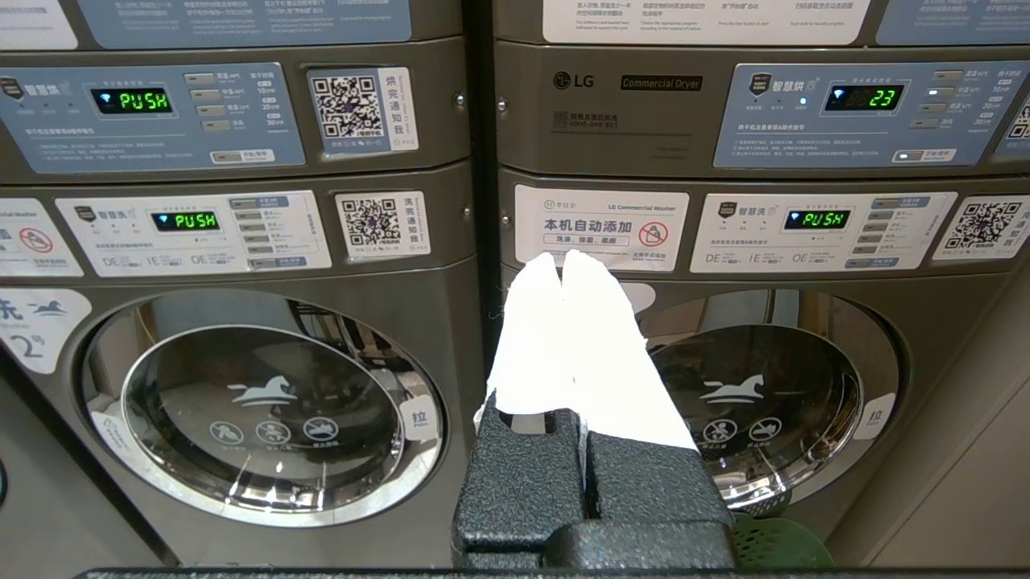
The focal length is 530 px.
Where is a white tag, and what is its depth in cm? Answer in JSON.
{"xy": [620, 226], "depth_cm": 59.0}
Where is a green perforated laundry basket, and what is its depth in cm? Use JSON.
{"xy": [777, 545], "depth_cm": 98.8}
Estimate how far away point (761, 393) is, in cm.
78.2
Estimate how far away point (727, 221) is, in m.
0.580
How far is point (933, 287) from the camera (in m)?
0.656
